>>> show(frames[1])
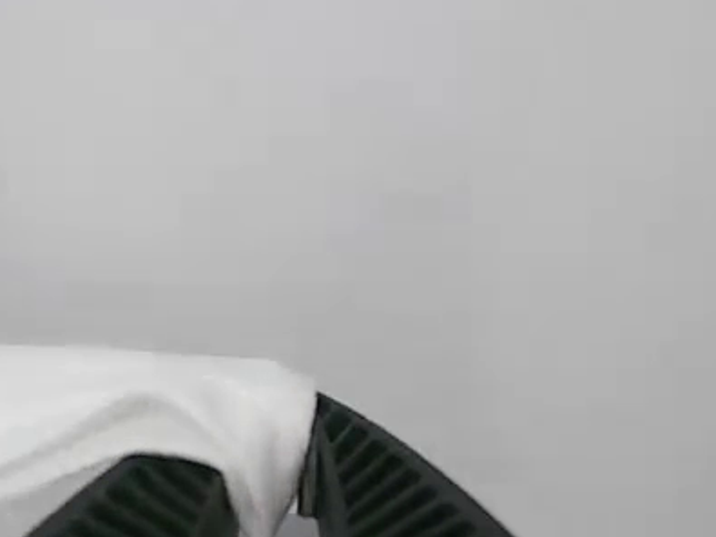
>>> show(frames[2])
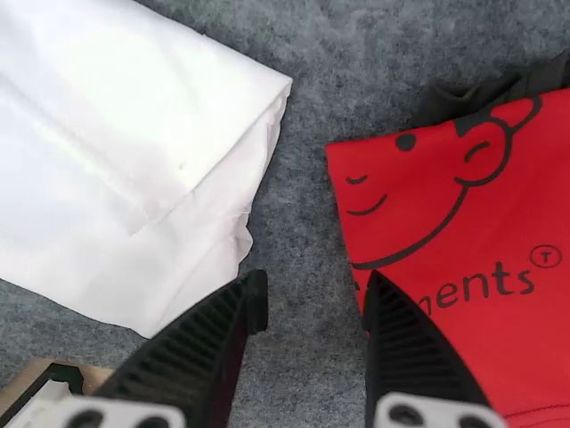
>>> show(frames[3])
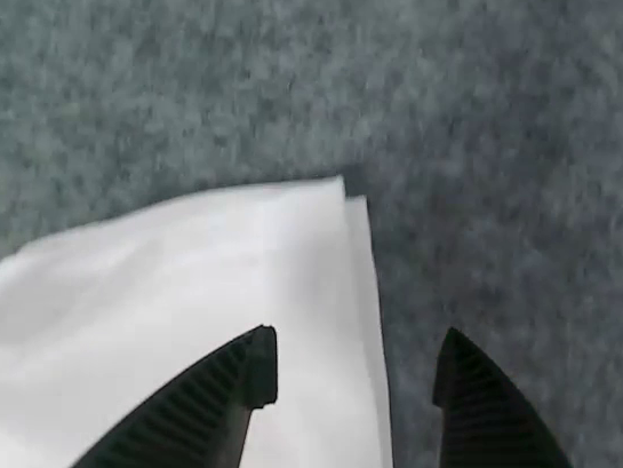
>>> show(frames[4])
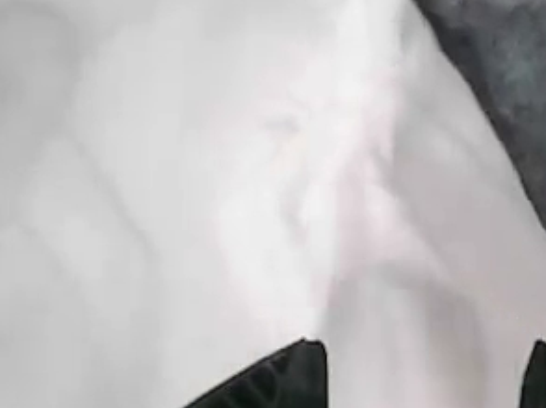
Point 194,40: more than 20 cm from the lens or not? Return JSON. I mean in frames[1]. {"estimate": true}
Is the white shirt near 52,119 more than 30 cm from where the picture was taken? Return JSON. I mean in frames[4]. {"estimate": false}
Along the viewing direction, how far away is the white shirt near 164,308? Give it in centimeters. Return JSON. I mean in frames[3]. {"estimate_cm": 15.4}
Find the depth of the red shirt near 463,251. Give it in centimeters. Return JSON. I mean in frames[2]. {"estimate_cm": 17.3}
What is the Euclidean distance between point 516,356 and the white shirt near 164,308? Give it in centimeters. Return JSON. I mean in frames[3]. {"estimate_cm": 11.1}
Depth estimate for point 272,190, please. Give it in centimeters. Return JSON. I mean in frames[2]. {"estimate_cm": 18.9}
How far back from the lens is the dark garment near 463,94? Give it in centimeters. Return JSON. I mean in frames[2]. {"estimate_cm": 17.9}
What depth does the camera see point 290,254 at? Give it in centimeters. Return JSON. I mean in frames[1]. {"estimate_cm": 33.9}
